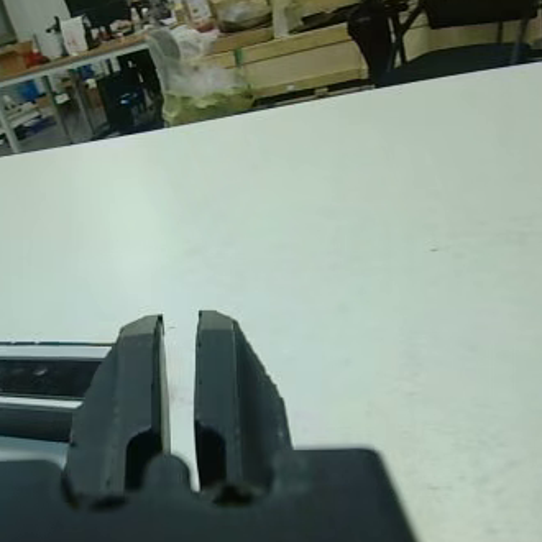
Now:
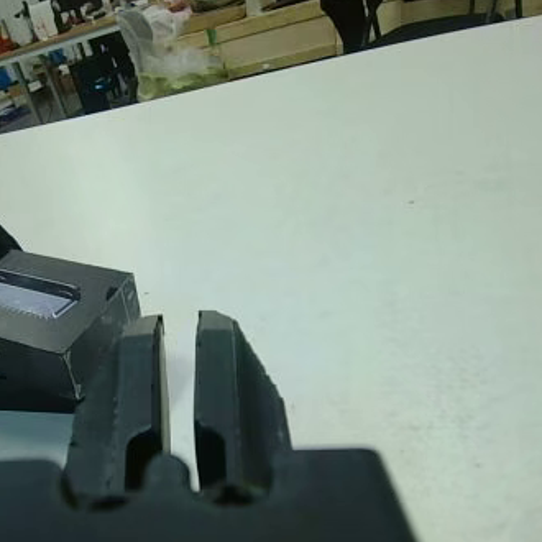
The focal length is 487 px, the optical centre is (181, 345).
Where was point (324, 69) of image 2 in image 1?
[350, 103]
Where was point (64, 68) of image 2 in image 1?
[92, 82]
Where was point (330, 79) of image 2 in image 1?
[357, 114]
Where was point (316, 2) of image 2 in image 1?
[343, 26]
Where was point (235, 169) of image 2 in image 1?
[260, 204]
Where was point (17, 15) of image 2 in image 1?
[48, 30]
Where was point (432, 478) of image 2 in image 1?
[449, 541]
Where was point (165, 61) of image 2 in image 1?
[190, 80]
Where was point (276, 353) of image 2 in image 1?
[297, 400]
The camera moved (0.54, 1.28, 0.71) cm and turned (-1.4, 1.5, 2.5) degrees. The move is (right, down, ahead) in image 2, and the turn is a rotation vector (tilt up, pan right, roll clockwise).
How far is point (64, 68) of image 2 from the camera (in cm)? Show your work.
In image 1: (92, 82)
Lens distortion: small
Without the rotation = (92, 82) rotated by (1.4, -1.5, -2.5) degrees = (66, 69)
Disparity in x = 66 − 64 = 2 px, too small to triangulate
Depth ≈ 368.2 cm
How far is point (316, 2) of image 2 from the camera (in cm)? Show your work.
In image 1: (343, 26)
Lens distortion: small
Without the rotation = (343, 26) rotated by (1.4, -1.5, -2.5) degrees = (317, 5)
Disparity in y = 5 − 2 = 3 px, too small to triangulate
Depth ≈ 205.1 cm
